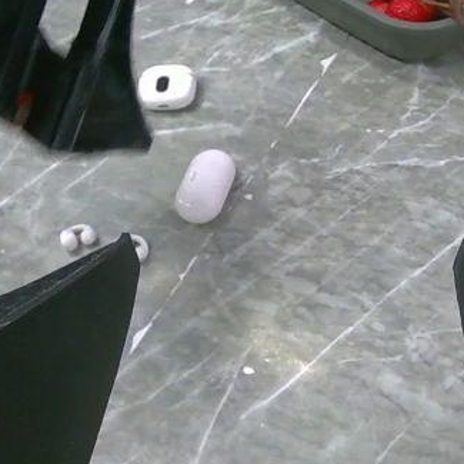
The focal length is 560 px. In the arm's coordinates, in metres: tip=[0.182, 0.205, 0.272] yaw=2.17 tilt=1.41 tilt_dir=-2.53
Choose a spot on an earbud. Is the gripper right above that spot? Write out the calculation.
Earbud: at (79, 234)
Spot straight below the gripper: (343, 413)
Gap right in the picture ≈ -0.214 m
Gap up in the picture ≈ 0.139 m
Picture right, in the arm's axes = (cos(yaw), sin(yaw)) = (cos(2.17), sin(2.17)) = (-0.564, 0.826)
Picture up, in the arm's axes = (-sin(yaw), cos(yaw)) = (-0.826, -0.564)
Move = gap right × picture right + gap up × picture up = -0.214 × (-0.564, 0.826) + 0.139 × (-0.826, -0.564) = (0.006, -0.255) m
Goal = tip + move = (0.182, 0.205) + (0.006, -0.255) = (0.188, -0.050) m
Length of the move = √(0.006² + (-0.255)²) = 0.255 m
Lined up (within 0.02 m)? 0.255 ≥ 0.02, so no
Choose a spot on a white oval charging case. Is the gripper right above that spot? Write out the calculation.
White oval charging case: at (203, 192)
Spot straight below the gripper: (343, 413)
Gap right in the picture ≈ -0.109 m
Gap up in the picture ≈ 0.168 m
Picture right, in the arm's axes = (cos(yaw), sin(yaw)) = (cos(2.17), sin(2.17)) = (-0.564, 0.826)
Picture up, in the arm's axes = (-sin(yaw), cos(yaw)) = (-0.826, -0.564)
Move = gap right × picture right + gap up × picture up = -0.109 × (-0.564, 0.826) + 0.168 × (-0.826, -0.564) = (-0.077, -0.185) m
Goal = tip + move = (0.182, 0.205) + (-0.077, -0.185) = (0.105, 0.020) m
Length of the move = √((-0.077)² + (-0.185)²) = 0.200 m
Lined up (within 0.02 m)? 0.200 ≥ 0.02, so no
